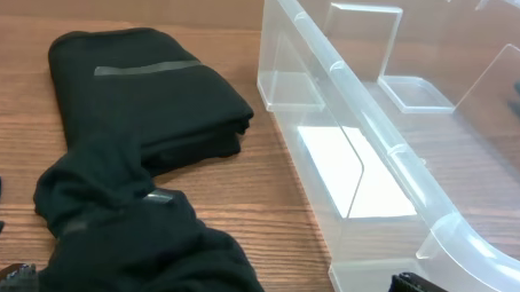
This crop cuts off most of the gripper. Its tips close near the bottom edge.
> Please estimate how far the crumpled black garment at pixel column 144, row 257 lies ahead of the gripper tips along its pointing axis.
8.4 cm.
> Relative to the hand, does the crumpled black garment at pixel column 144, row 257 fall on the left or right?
Left.
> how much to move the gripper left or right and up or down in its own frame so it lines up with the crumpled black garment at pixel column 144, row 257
Left: 3.7 cm, down: 6.4 cm.
